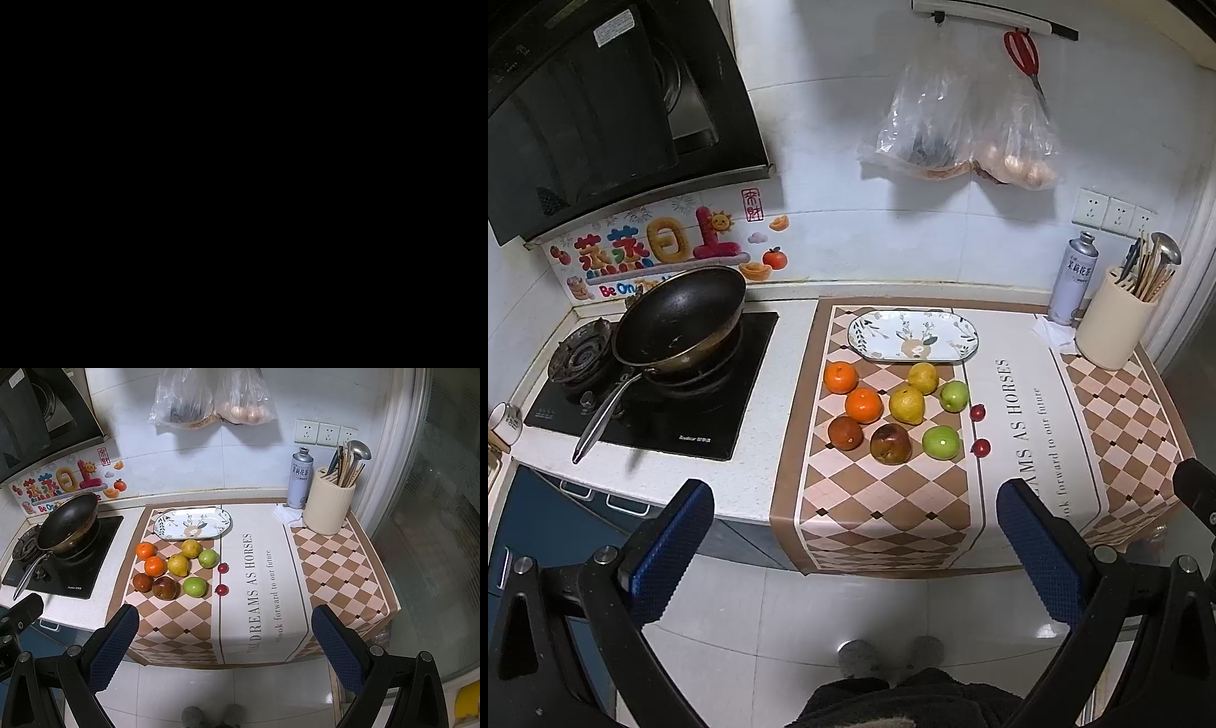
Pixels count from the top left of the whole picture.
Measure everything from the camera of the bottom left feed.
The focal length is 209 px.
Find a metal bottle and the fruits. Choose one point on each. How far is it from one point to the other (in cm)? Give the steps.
Metal bottle: at (300, 477), depth ≈ 69.1 cm
Fruits: at (178, 565), depth ≈ 58.0 cm
Gap across the image ≈ 50.4 cm
Depth gap = 69.1 - 58.0 = 11.1 cm
Total distance = √(gap across the image² + depth gap²) = √(50.4² + 11.1²) = 51.6 cm
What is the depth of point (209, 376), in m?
0.47
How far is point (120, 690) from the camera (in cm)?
95.6
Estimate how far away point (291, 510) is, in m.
0.78
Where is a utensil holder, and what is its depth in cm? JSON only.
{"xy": [329, 506], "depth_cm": 60.5}
